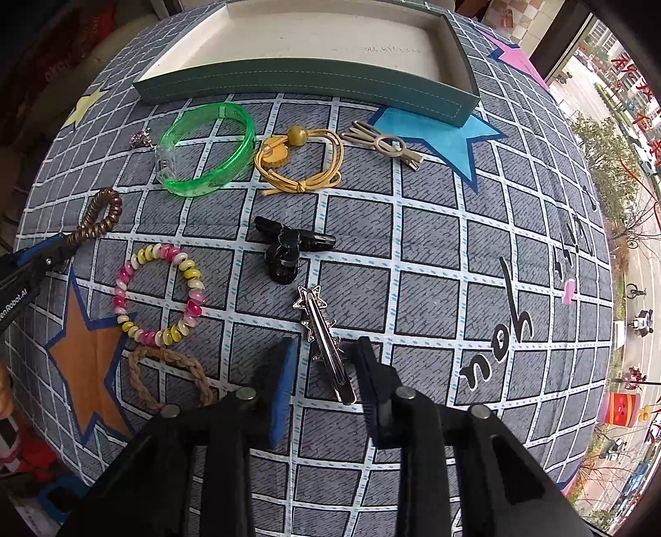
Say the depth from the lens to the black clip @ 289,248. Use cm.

12.0 centimeters.

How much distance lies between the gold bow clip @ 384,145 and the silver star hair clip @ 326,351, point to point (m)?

0.130 meters.

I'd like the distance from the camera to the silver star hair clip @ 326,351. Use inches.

4.8 inches.

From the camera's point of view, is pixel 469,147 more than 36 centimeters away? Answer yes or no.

No.

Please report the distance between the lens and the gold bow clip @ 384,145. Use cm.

14.3 centimeters.

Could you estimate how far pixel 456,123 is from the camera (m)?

0.147 meters.

